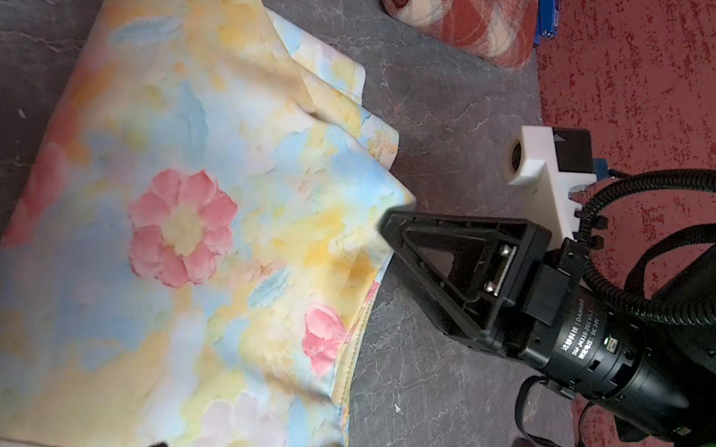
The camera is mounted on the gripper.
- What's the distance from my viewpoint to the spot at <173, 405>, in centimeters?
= 14.1
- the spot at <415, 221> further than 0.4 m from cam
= nope
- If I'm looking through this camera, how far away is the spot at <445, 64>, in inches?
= 16.2
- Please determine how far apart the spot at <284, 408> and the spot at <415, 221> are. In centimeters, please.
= 11.7
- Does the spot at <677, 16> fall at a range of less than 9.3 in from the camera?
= nope
